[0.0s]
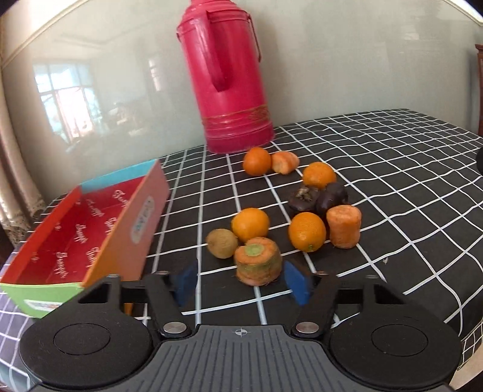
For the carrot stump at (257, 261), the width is 1.3 inches.
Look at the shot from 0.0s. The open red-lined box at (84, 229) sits 11.5 inches from the camera.
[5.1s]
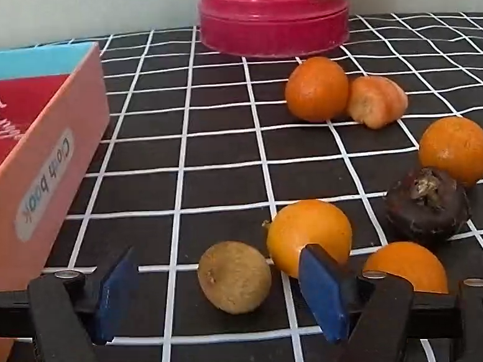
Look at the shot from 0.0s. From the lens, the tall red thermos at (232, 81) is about 13.9 inches away.
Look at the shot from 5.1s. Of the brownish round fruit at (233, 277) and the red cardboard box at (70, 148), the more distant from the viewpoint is the red cardboard box.
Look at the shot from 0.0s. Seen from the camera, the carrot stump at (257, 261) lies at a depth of 6.0 inches.
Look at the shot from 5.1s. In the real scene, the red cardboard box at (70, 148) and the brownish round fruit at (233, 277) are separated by 4.6 inches, point to point.
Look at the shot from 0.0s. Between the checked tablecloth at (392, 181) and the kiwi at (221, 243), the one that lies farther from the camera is the checked tablecloth.
